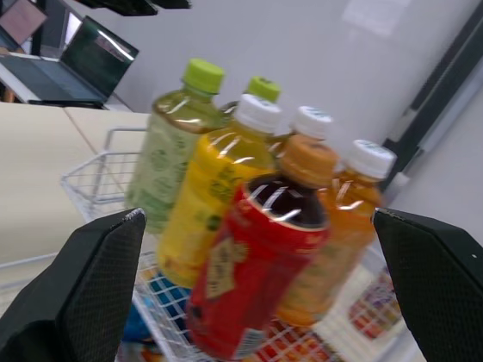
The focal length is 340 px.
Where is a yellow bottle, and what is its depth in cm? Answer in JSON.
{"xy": [231, 155], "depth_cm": 23.7}
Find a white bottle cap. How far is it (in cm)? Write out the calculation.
Location: (256, 113)
Endpoints: (237, 104), (278, 123)
Span in the image = √((278 - 237)² + (123 - 104)²) = 45 px
Physical span ≈ 3.3 cm
Depth = focal length × physical span / span in the image = 340 × 3.3 / 45 = 24.9 cm
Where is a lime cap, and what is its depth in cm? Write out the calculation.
Location: (204, 76)
Endpoints: (186, 69), (220, 82)
Span in the image = √((220 - 186)² + (82 - 69)²) = 36 px
Physical span ≈ 3.1 cm
Depth = focal length × physical span / span in the image = 340 × 3.1 / 36 = 29.3 cm
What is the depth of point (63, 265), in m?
0.065
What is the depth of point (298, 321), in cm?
28.2
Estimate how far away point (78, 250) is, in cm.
6.9
